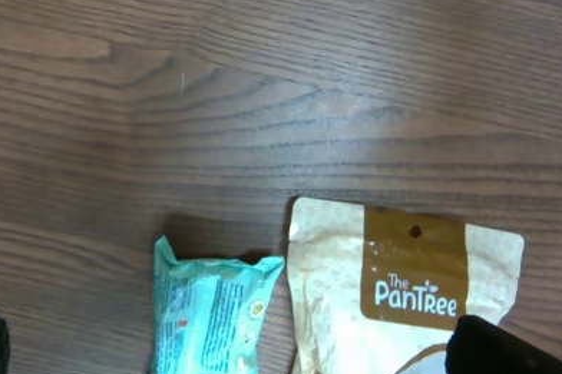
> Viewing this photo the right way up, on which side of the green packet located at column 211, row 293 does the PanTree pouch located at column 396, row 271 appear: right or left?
right
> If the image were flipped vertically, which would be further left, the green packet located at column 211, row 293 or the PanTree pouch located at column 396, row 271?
the green packet
